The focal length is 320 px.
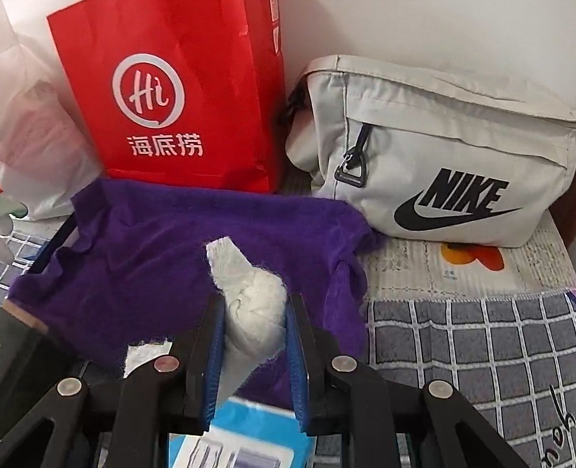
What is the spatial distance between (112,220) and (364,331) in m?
0.32

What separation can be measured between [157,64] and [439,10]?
32.2 cm

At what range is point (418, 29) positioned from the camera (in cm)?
29.8

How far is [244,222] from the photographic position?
345mm

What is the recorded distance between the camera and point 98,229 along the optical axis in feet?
1.13

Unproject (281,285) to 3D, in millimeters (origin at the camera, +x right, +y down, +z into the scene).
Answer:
(-2, 20, 121)

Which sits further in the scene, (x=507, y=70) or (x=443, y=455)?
(x=507, y=70)

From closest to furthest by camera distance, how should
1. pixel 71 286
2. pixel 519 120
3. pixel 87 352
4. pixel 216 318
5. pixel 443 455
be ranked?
pixel 443 455
pixel 216 318
pixel 87 352
pixel 519 120
pixel 71 286

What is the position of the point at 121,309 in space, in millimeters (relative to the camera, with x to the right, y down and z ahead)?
(-159, 75, 273)

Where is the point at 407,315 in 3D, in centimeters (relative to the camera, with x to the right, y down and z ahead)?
(10.9, 7.4, 26.9)

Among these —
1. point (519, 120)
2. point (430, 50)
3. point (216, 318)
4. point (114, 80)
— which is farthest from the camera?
point (430, 50)

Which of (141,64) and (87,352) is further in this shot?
(141,64)

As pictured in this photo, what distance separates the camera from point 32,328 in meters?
0.20

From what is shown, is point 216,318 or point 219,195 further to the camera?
point 219,195

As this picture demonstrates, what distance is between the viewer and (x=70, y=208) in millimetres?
362

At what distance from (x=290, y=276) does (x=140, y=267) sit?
0.518 feet

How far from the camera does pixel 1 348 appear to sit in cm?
17.6

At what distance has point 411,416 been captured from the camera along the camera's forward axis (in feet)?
0.22

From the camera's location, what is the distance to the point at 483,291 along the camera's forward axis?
0.927ft

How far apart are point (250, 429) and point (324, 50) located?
38.1cm

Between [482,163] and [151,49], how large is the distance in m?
0.33

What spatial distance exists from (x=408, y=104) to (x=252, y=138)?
0.15 m

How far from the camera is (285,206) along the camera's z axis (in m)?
0.33
